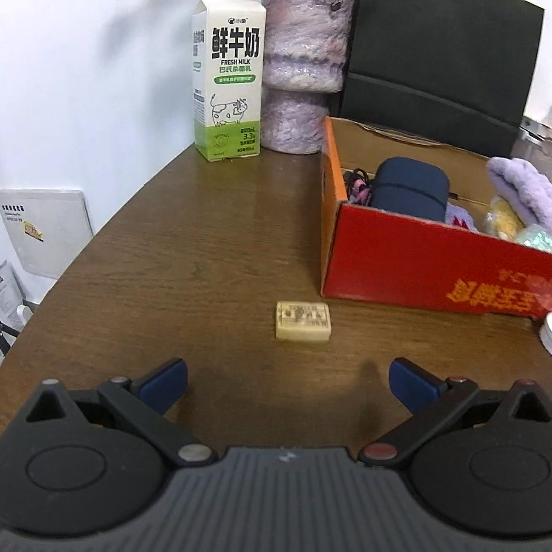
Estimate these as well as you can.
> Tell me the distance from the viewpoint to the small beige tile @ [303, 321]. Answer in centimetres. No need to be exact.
18 cm
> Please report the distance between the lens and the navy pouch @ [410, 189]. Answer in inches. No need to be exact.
10 in
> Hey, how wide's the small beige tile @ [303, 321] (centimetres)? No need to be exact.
3 cm
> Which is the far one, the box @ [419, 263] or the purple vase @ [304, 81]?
The purple vase
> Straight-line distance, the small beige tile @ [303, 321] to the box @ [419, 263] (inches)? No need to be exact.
3 in
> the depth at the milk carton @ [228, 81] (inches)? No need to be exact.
12 in
